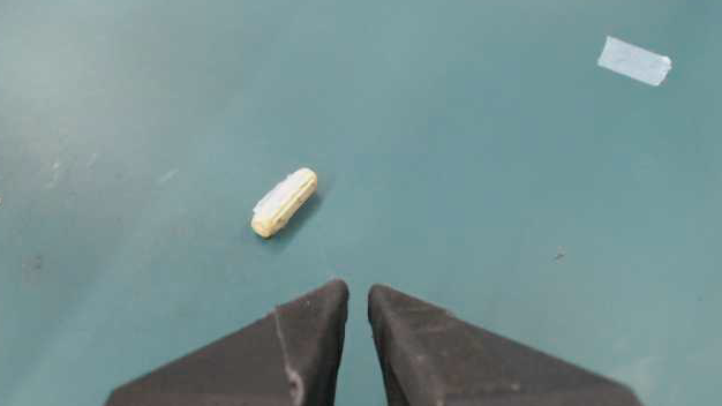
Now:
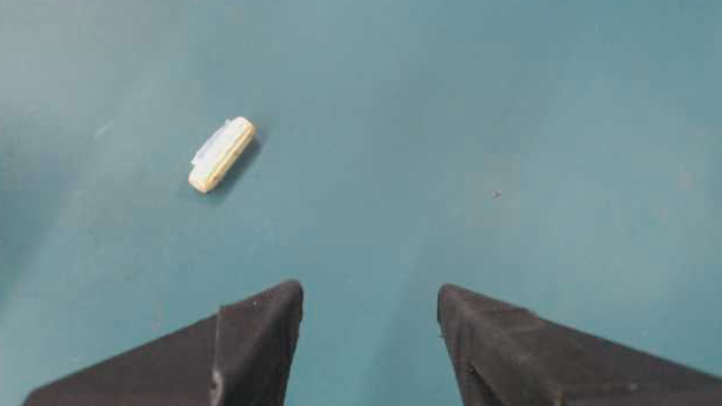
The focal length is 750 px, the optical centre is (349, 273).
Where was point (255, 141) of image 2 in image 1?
[317, 193]
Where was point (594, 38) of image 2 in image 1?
[643, 121]
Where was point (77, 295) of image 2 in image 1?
[129, 329]
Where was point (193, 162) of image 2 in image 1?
[255, 209]
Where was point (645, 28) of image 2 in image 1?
[690, 115]
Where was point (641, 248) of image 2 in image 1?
[721, 309]
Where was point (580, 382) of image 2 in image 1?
on the gripper
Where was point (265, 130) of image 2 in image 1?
[328, 184]
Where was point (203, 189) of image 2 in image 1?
[265, 234]
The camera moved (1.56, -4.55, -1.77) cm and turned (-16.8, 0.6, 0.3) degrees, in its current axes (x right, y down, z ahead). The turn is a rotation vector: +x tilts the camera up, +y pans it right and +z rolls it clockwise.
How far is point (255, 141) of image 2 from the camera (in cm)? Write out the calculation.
In image 1: (317, 193)
Lens distortion: small
Without the rotation = (317, 193) rotated by (16.8, -0.6, -0.3) degrees = (305, -44)
Parallax in y = -44 − 141 = -185 px
Pixels from centre = -44 − 273 = -317 px
Depth = (focal length × move down − pixels from centre × move ahead) ÷ parallax = (750 × (-4.55) − (-317) × (-1.77)) ÷ (-185) = (-3412.5 − 561.09) ÷ (-185) = -3973.59 ÷ (-185) = 21.5 cm
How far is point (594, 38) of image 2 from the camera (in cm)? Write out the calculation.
In image 1: (643, 121)
Lens distortion: small
Without the rotation = (643, 121) rotated by (16.8, -0.6, -0.3) degrees = (665, -131)
Parallax in y = -131 − 38 = -169 px
Pixels from centre = -131 − 273 = -404 px
Depth = (focal length × move down − pixels from centre × move ahead) ÷ parallax = (750 × (-4.55) − (-404) × (-1.77)) ÷ (-169) = (-3412.5 − 715.08) ÷ (-169) = -4127.58 ÷ (-169) = 24.4 cm
